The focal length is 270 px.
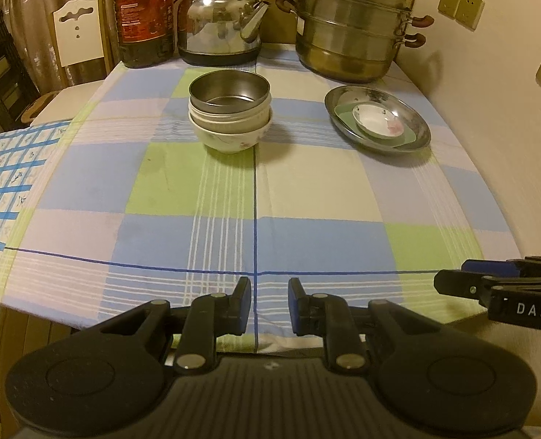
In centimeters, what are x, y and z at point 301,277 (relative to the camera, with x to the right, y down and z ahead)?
(3.5, 6.5, 30.0)

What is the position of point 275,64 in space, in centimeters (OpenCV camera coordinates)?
(1.1, -39.4, 61.2)

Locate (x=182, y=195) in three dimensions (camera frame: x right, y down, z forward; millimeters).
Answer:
(-118, -32, 353)

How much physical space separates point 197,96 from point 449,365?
15.71 inches

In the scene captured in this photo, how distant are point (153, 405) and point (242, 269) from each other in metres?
0.259

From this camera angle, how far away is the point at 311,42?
53.6cm

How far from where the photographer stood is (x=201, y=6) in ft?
1.566

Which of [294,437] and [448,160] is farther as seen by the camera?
[448,160]

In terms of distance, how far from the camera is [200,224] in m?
0.331

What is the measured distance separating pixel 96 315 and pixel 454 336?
32.1 cm

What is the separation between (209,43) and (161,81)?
0.478 ft

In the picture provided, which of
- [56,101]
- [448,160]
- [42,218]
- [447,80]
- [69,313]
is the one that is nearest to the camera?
[69,313]

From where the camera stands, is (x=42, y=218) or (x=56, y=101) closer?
(x=42, y=218)

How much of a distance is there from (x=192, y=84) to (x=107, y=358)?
14.63 inches

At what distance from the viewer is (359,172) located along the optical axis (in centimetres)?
40.3

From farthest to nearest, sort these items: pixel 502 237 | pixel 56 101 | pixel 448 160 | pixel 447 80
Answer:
pixel 56 101, pixel 447 80, pixel 448 160, pixel 502 237

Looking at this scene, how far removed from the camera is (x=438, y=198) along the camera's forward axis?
1.276 ft

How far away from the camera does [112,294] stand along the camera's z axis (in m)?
0.266

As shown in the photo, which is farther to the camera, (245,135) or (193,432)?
(245,135)

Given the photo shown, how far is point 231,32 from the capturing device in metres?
0.525

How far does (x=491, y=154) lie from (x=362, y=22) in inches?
15.27

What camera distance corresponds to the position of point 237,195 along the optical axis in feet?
1.184

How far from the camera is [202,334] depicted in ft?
0.241
